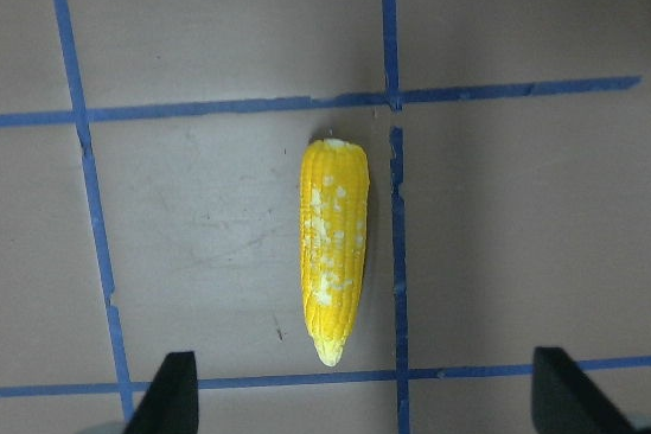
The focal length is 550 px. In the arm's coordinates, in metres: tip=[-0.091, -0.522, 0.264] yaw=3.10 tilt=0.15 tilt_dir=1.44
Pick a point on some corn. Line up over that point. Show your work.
Corn: at (333, 166)
Spot straight below the gripper: (339, 167)
Gap right in the image ≈ -0.004 m
Gap up in the image ≈ 0.001 m
Image right, in the arm's axes = (cos(yaw), sin(yaw)) = (cos(3.10), sin(3.10)) = (-0.999, 0.042)
Image up, in the arm's axes = (-sin(yaw), cos(yaw)) = (-0.042, -0.999)
Move = gap right × image right + gap up × image up = -0.004 × (-0.999, 0.042) + 0.001 × (-0.042, -0.999) = (0.004, -0.001) m
Goal = tip + move = (-0.091, -0.522) + (0.004, -0.001) = (-0.087, -0.523) m
Distance to move = √(0.004² + (-0.001)²) = 0.004 m
Lined up before the move (within 0.02 m)? 0.004 < 0.02, so yes
